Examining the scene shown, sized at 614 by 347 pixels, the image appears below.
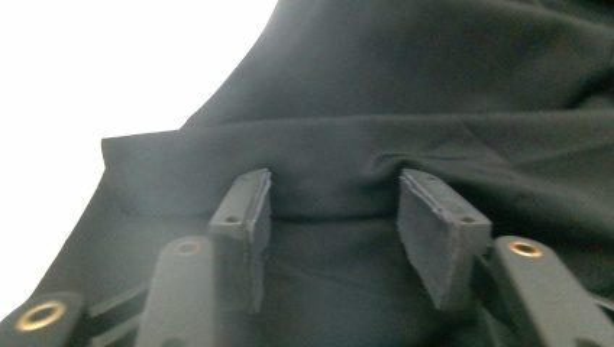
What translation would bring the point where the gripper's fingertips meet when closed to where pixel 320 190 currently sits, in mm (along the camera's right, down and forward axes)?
(-4, -3, -3)

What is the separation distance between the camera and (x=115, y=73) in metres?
0.157

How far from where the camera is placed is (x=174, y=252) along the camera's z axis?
6.5cm

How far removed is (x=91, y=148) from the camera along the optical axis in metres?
0.138

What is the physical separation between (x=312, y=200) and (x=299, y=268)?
0.024 metres

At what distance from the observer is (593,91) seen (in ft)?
0.435

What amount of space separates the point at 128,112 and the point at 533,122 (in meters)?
0.170

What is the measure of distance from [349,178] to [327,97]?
0.036m

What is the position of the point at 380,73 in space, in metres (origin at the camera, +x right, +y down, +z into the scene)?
(0.031, -0.042, 0.130)

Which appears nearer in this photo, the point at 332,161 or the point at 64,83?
the point at 332,161

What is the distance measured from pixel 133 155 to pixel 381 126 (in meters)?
0.088

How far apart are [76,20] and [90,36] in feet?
0.061

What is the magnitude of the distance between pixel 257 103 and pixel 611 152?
0.426ft

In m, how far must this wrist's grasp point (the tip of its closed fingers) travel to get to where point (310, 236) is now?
0.016

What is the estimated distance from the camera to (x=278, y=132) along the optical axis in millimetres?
110

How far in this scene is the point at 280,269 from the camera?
107 millimetres

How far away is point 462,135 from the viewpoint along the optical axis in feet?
0.385

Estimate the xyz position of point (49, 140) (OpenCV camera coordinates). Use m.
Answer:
(-0.115, -0.015, 0.141)

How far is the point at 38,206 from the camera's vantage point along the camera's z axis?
5.02 inches

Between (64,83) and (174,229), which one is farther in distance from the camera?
(64,83)

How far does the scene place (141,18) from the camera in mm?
174

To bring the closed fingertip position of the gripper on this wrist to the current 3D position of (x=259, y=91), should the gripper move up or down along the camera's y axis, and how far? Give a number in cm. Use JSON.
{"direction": "up", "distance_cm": 4.1}

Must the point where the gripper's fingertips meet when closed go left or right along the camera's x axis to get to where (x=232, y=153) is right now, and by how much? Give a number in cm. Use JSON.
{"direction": "left", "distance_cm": 3.4}

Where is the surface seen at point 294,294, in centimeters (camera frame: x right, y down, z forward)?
(-0.4, 4.0, 10.4)

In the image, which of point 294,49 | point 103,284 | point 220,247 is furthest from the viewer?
point 294,49

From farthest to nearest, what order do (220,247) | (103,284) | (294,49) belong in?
(294,49)
(103,284)
(220,247)
